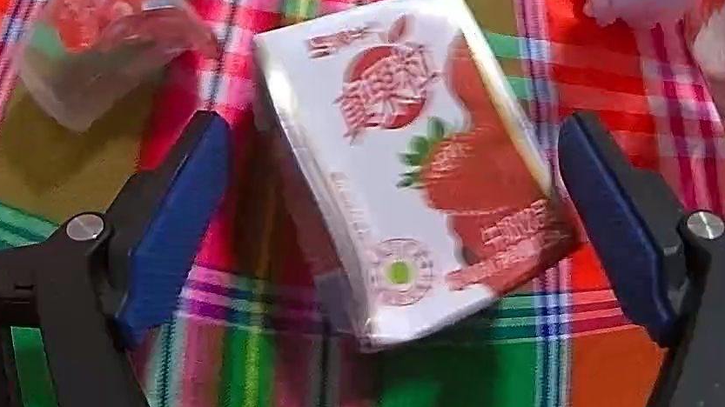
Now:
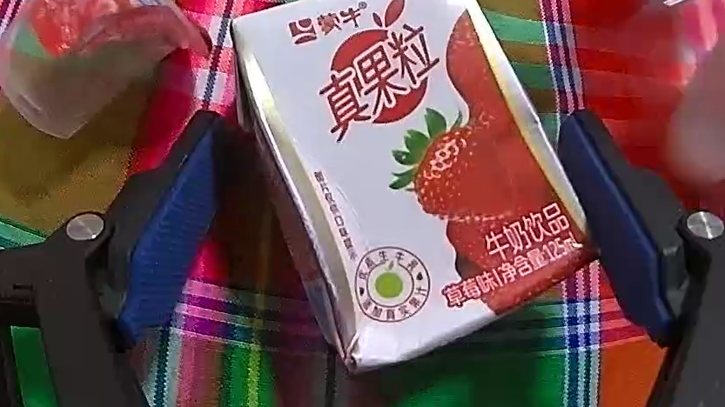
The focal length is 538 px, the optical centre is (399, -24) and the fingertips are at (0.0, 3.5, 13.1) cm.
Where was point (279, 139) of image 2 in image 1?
[298, 144]
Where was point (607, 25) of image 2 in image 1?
[584, 43]
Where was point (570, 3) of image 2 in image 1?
[547, 21]
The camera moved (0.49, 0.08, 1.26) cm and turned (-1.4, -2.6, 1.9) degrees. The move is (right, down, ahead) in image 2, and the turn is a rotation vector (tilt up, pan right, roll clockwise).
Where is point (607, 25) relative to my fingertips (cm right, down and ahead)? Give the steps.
In image 1: (584, 43)
Lens distortion: small
With the camera's turn undone = (584, 43) rotated by (1.4, 2.6, -1.9) degrees = (613, 24)
Parallax in x = 613 − 607 = 6 px, too small to triangulate
Depth ≈ 16.4 cm
Right of the camera ≈ 6.7 cm
Down from the camera ≈ 1.6 cm
Offset = (right, down, depth) − fingertips = (6.7, 1.6, 16.4) − (0.0, 3.5, 13.1) = (6.7, -1.9, 3.3) cm
Between the fingers? no
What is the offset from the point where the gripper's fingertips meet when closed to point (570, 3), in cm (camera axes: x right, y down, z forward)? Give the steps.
In image 1: (547, 21)
Lens distortion: small
With the camera's turn undone = (547, 21) rotated by (1.4, 2.6, -1.9) degrees = (575, 3)
Parallax in x = 575 − 570 = 5 px, too small to triangulate
Depth ≈ 16.5 cm
Right of the camera ≈ 5.4 cm
Down from the camera ≈ 0.9 cm
Offset = (right, down, depth) − fingertips = (5.4, 0.9, 16.5) − (0.0, 3.5, 13.1) = (5.4, -2.6, 3.4) cm
Between the fingers? no
